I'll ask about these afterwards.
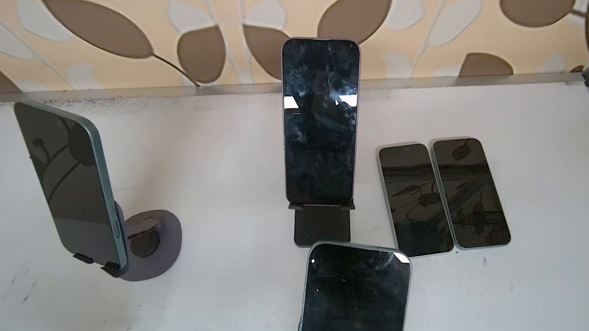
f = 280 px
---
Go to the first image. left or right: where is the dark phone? right
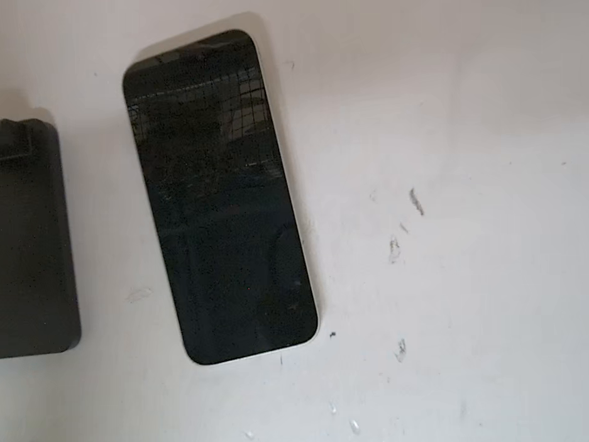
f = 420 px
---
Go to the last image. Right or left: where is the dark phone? left
